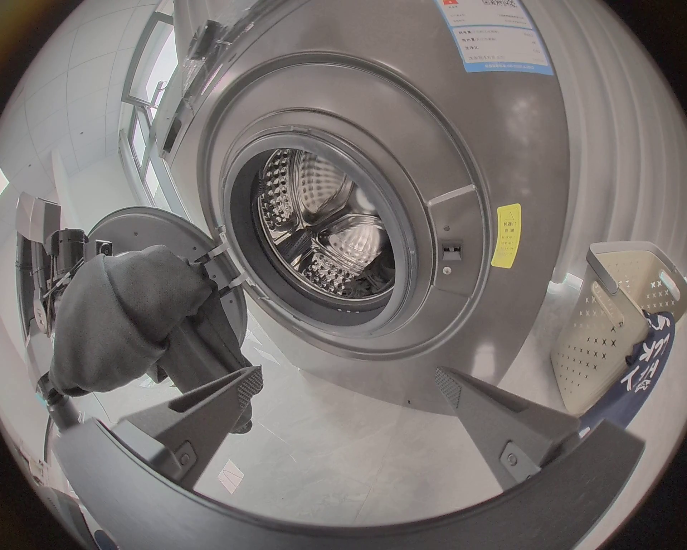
Can you tell if the point at (403, 291) is closer to the camera than the point at (490, 148)?
No
Tell me the distance from the viewpoint to the point at (302, 172). Give it in mm. Reply in plain English.
That's 494 millimetres.
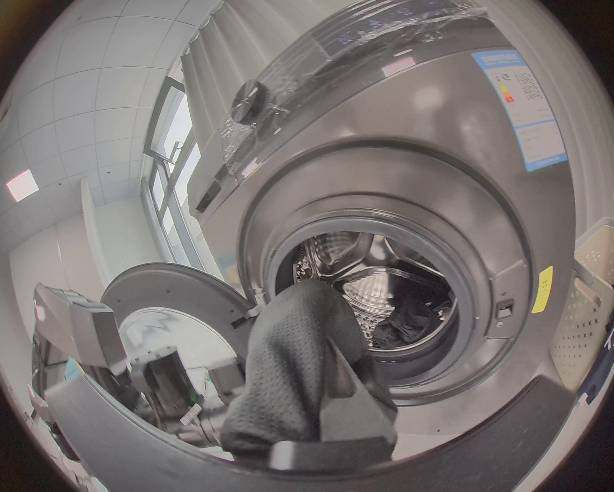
Can you tell if the point at (249, 282) is closer to the camera than the point at (414, 189)?
No
Tell me the distance from the viewpoint to the point at (197, 325). Give it in mm. Reply in plain English.
That's 261 millimetres.
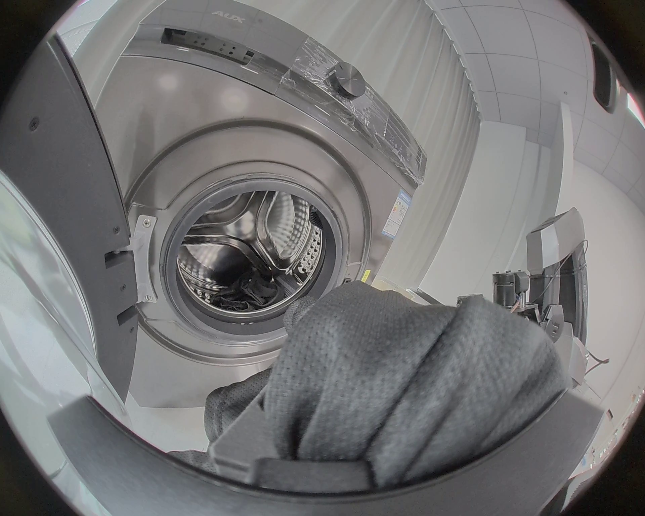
Can you tell if the point at (401, 204) is closer to the camera than the point at (248, 112)?
No
Tell me the distance from the viewpoint to the point at (397, 147). Give it in mm. Reply in plain English.
That's 284 millimetres.
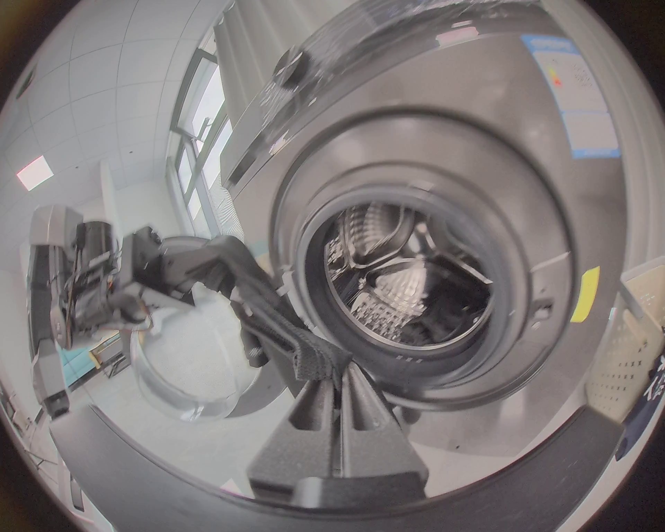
Can you tell if the point at (282, 261) is closer to the camera than the point at (443, 269)?
Yes
Tell me the distance from the viewpoint to the point at (436, 355). Give it in mm. Reply in plain English.
That's 273 millimetres.
